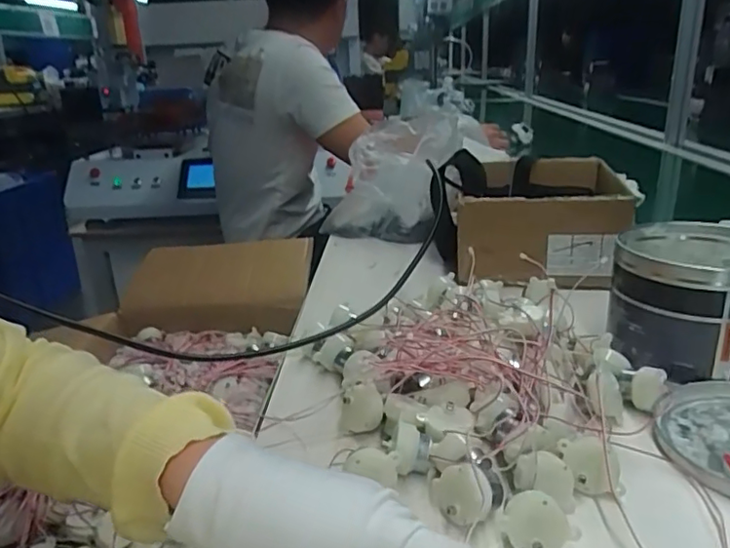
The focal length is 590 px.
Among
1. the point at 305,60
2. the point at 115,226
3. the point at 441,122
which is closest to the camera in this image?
the point at 441,122

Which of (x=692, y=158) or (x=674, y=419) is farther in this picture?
(x=692, y=158)

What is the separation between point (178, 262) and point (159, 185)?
884 millimetres

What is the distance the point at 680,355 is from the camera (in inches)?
17.77

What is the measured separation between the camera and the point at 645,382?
0.432 metres

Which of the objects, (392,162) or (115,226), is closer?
(392,162)

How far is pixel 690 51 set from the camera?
190.7 cm

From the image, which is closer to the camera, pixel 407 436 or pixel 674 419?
pixel 407 436

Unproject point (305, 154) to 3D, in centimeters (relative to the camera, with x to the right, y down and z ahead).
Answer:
(-12.0, -24.1, 119.6)

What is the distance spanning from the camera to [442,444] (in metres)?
0.365

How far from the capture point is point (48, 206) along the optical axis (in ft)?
7.366

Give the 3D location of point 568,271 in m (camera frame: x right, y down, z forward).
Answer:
(0.224, -0.003, 0.650)

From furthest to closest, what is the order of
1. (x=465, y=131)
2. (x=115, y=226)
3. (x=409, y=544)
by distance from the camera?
(x=115, y=226) → (x=465, y=131) → (x=409, y=544)

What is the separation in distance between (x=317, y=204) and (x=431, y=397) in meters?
0.977

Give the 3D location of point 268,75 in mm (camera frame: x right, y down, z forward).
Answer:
(-178, -365, 1089)

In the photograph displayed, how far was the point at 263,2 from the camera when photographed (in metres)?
1.688

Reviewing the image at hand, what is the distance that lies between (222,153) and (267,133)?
0.151 meters

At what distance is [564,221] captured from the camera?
0.623m

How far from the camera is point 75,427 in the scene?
323 mm

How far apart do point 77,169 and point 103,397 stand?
158.4cm

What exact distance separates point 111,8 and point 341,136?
42.75 inches

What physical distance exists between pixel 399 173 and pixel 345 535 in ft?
2.162

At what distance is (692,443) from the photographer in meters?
0.398
